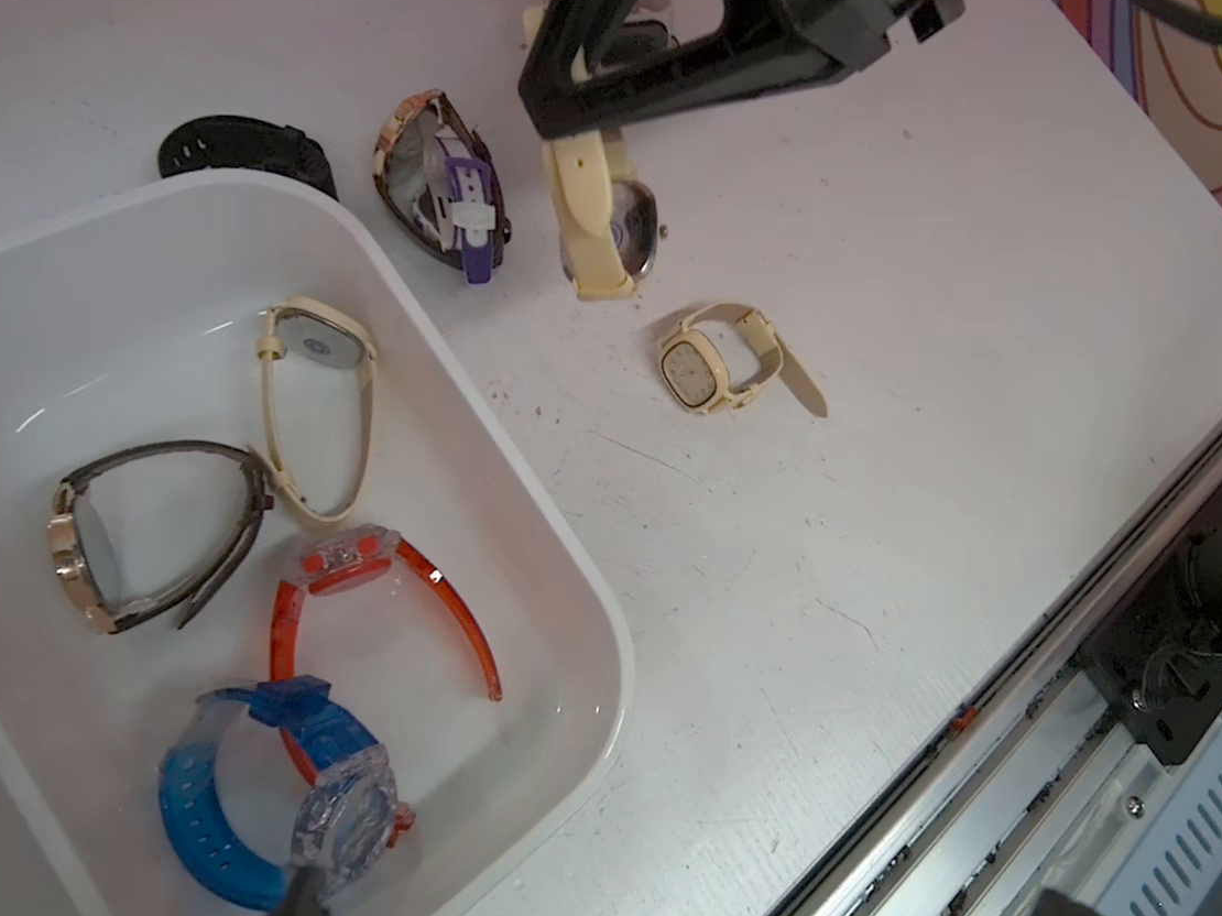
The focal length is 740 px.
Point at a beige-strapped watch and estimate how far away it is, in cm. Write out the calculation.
Location: (689, 361)
Edge pixels: (742, 406), (746, 306)
Size in the image = √((746 − 742)² + (406 − 306)²) = 100 px
True size ≈ 5.0 cm
Distance = focal length × true size / size in the image = 740 × 5.0 / 100 = 37.0 cm
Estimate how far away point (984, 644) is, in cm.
36.8
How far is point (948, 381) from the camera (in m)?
0.410
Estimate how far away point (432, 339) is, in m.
0.269
